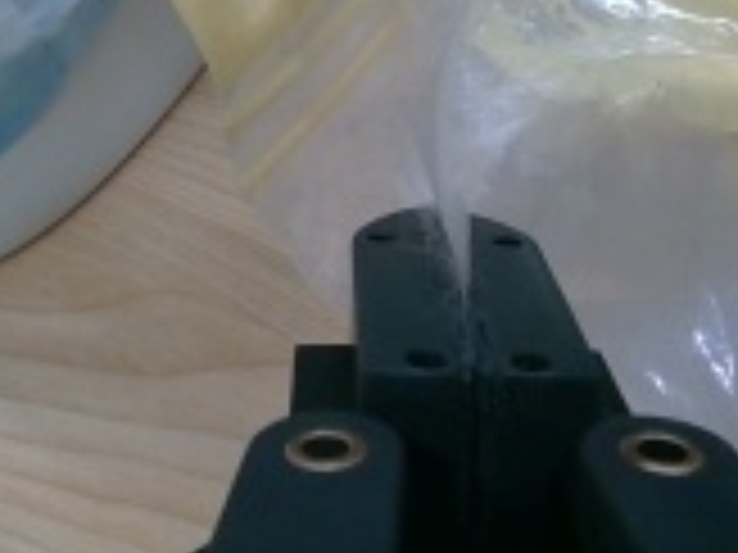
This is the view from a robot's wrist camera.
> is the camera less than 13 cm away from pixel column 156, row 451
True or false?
False.
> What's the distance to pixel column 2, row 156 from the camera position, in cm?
23 cm.
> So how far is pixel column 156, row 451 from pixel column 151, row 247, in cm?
6 cm.
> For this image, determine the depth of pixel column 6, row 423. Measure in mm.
228 mm.
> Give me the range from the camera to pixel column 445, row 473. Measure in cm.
8 cm.
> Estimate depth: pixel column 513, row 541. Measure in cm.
8 cm.
